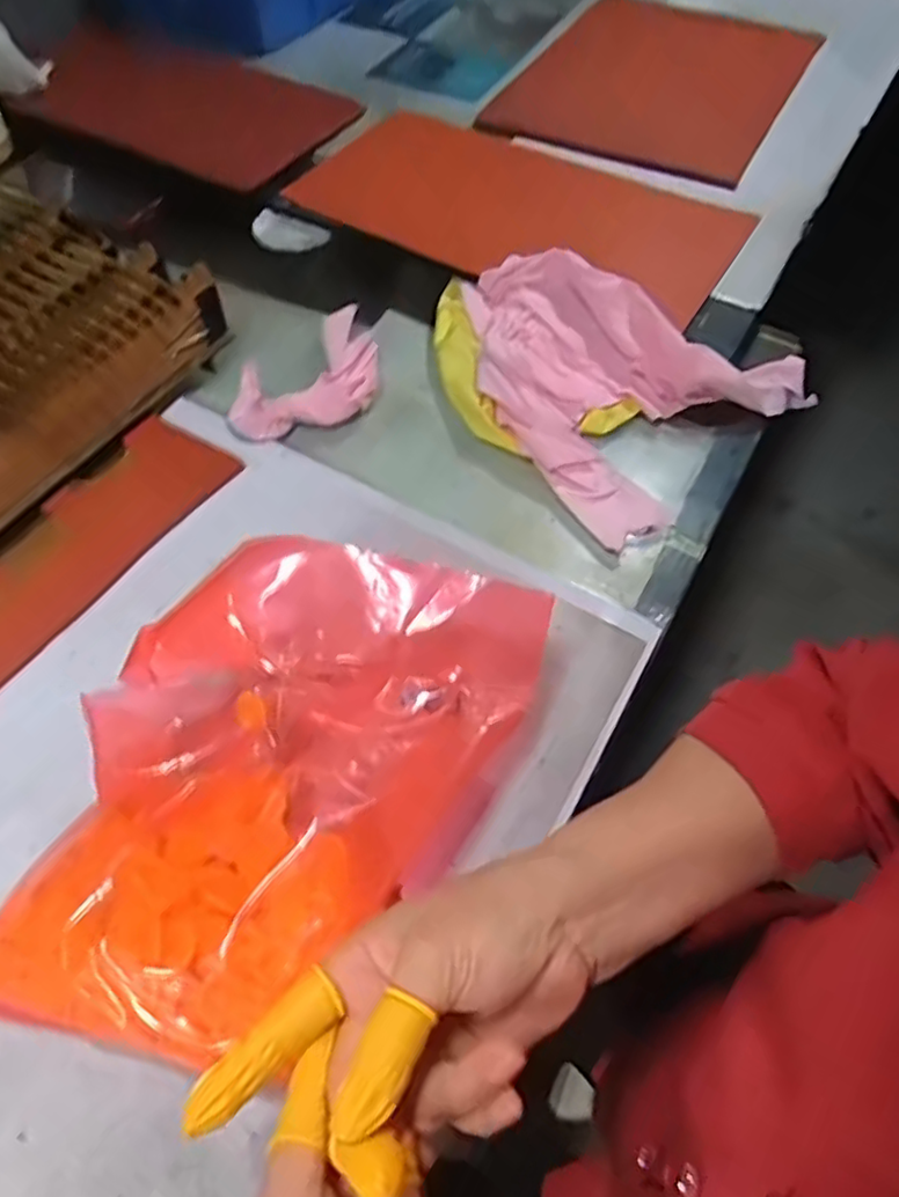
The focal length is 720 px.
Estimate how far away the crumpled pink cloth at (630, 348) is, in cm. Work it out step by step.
Edges: (468, 288), (659, 528)
Actual span ≈ 23.9 cm
Span in the image = √((659 − 468)² + (528 − 288)²) = 307 px
Depth = focal length × actual span / span in the image = 720 × 23.9 / 307 = 56.1 cm
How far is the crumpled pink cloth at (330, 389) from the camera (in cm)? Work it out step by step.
Edges: (233, 432), (377, 345)
Actual span ≈ 13.2 cm
Span in the image = √((377 − 233)² + (432 − 345)²) = 168 px
Depth = focal length × actual span / span in the image = 720 × 13.2 / 168 = 56.6 cm
